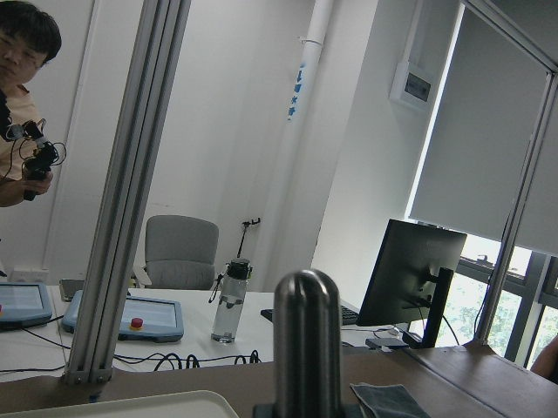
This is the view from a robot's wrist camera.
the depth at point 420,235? about 1.24 meters
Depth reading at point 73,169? about 2.34 meters
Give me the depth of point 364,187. about 2.67 meters
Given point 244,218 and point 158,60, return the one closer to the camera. point 158,60
